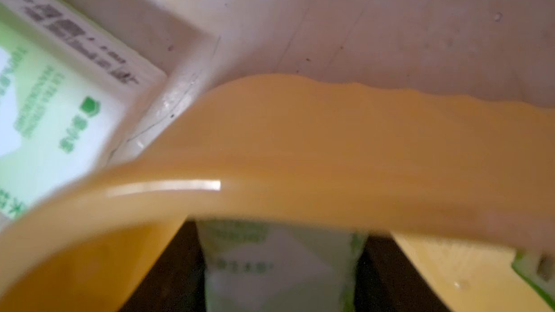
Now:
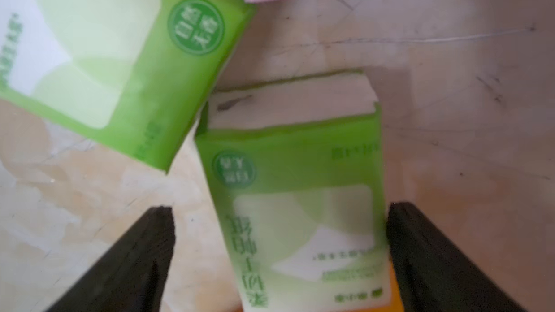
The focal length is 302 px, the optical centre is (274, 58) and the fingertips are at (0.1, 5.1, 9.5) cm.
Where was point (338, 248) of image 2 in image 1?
out of view
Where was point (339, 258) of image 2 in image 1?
[3, 98]
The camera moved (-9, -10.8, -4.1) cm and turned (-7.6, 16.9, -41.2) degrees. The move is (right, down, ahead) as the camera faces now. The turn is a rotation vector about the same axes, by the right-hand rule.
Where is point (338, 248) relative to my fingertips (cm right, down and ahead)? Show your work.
Same point in image 1: out of view, so can't triangulate
Depth by eye ≈ 9.1 cm
Right of the camera ≈ 1.9 cm
Down from the camera ≈ 5.3 cm
From the fingertips = (right, down, depth) − fingertips = (1.9, 5.3, 9.1) − (0.1, 5.1, 9.5) = (1.8, 0.2, -0.4) cm
Between the fingers? yes
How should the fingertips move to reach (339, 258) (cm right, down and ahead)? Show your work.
Same point in image 1: (3, 98)
Lens distortion: small
Corrected for the turn = (3, 98) rotated by (7.6, -16.9, 41.2) degrees = (-151, -249)
Shift in y = -249 − 258 = -507 px
Pixels from centre = -249 − 58 = -307 px
Depth = (focal length × move down − pixels from centre × move ahead) ÷ shift = (302 × (-10.8) − (-307) × (-4.1)) ÷ (-507) = (-3261.6 − 1258.7) ÷ (-507) = -4520.3 ÷ (-507) = 8.9 cm
Right of the camera ≈ 1.9 cm
Down from the camera ≈ 5.5 cm
From the fingertips = (right, down, depth) − fingertips = (1.9, 5.5, 8.9) − (0.1, 5.1, 9.5) = (1.8, 0.4, -0.6) cm
Between the fingers? yes
